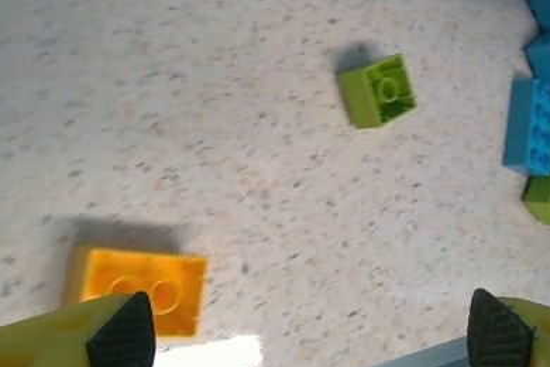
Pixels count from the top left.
### Dragging the orange lego near (171, 278) to the right in the image: toward the centre or away from the centre?
toward the centre

### Suppose the blue brick near (532, 140) is dragged straight away from the orange lego near (171, 278). Which way does it move in the camera's view, left or right?
right

### First claim: the orange lego near (171, 278) is closer to the camera than the blue brick near (532, 140). Second claim: the blue brick near (532, 140) is closer to the camera than the orange lego near (171, 278). Which should be rejected, the first claim or the second claim?
the second claim

### Dragging both straight at the camera, does the blue brick near (532, 140) reach it before the orange lego near (171, 278)?
no

